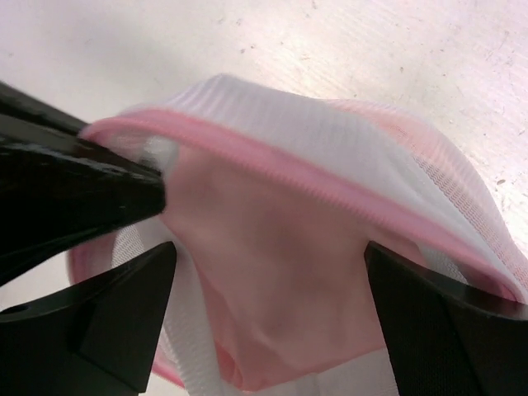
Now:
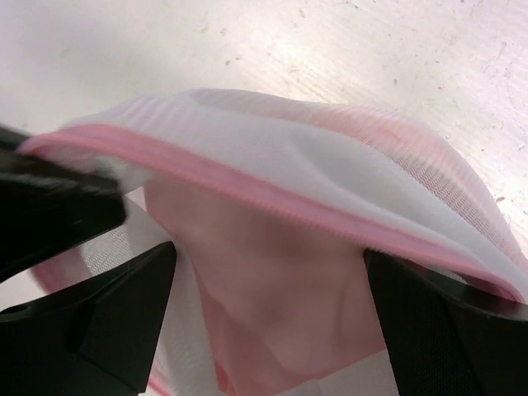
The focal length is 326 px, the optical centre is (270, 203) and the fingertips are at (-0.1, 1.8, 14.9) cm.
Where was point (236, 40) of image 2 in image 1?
[251, 29]
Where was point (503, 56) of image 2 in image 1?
[506, 45]
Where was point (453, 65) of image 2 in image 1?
[457, 53]
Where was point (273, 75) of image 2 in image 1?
[285, 62]
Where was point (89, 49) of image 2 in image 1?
[110, 38]
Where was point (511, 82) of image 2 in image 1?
[513, 69]
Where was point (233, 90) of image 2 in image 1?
[247, 76]
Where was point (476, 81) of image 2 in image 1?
[479, 68]
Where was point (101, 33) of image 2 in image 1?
[122, 24]
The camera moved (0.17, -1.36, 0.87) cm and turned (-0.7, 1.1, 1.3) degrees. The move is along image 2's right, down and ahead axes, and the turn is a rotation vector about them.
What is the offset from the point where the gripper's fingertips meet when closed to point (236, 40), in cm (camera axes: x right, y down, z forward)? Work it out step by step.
Same point in image 1: (251, 29)
Lens distortion: small
With the camera's turn undone = (251, 29) rotated by (0.7, -1.1, -1.3) degrees = (241, 24)
Shift in y = 24 - 40 = -16 px
Pixels from centre = 24 - 203 = -179 px
Depth = (focal length × move down - pixels from centre × move ahead) / shift = (326 × (-1.36) - (-179) × 0.87) / (-16) = (-443.36 - (-155.73)) / (-16) = -287.63 / (-16) = 18.0 cm
Right of the camera ≈ -1.9 cm
Down from the camera ≈ -9.2 cm
From the fingertips = (right, down, depth) - fingertips = (-1.9, -9.2, 18.0) - (-0.1, 1.8, 14.9) = (-1.8, -11.0, 3.1) cm
Between the fingers? no
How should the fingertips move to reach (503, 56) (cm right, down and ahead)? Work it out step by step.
Same point in image 1: (506, 45)
Lens distortion: small
With the camera's turn undone = (506, 45) rotated by (0.7, -1.1, -1.3) degrees = (494, 37)
Shift in y = 37 - 56 = -19 px
Pixels from centre = 37 - 203 = -166 px
Depth = (focal length × move down - pixels from centre × move ahead) / shift = (326 × (-1.36) - (-166) × 0.87) / (-19) = (-443.36 - (-144.42)) / (-19) = -298.94 / (-19) = 15.7 cm
Right of the camera ≈ 11.4 cm
Down from the camera ≈ -7.2 cm
From the fingertips = (right, down, depth) - fingertips = (11.4, -7.2, 15.7) - (-0.1, 1.8, 14.9) = (11.5, -9.0, 0.8) cm
Between the fingers? no
